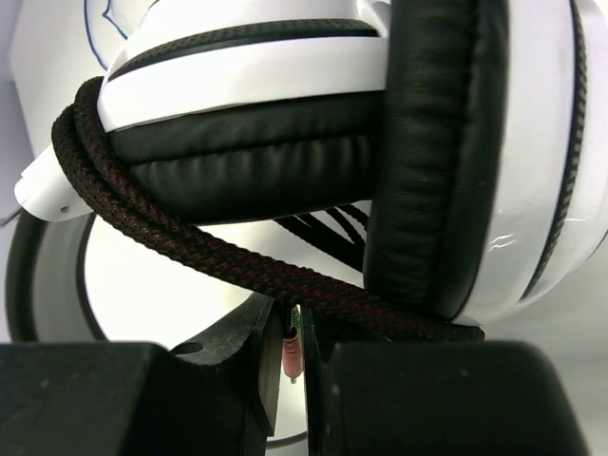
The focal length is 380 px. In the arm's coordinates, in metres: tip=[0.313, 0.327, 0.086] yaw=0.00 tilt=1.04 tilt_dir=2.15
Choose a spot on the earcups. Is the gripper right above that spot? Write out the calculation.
Earcups: pixel (427, 142)
Going straight down, the gripper lands at: (369, 262)
Offset right in the image ~ 0.074 m
Offset up in the image ~ 0.040 m
Image right, in the arm's axes = (cos(yaw), sin(yaw)) = (cos(0.00), sin(0.00)) = (1.000, 0.000)
Image up, in the arm's axes = (-sin(yaw), cos(yaw)) = (0.000, 1.000)
Move = offset right * image right + offset up * image up = 0.074 * (1.000, 0.000) + 0.040 * (0.000, 1.000) = (0.074, 0.040) m
Goal = tip + move = (0.313, 0.327) + (0.074, 0.040) = (0.387, 0.367) m
Length of the move = sqrt(0.074**2 + 0.040**2) = 0.084 m
Lined up (within 0.02 m)? 0.084 >= 0.02, so no
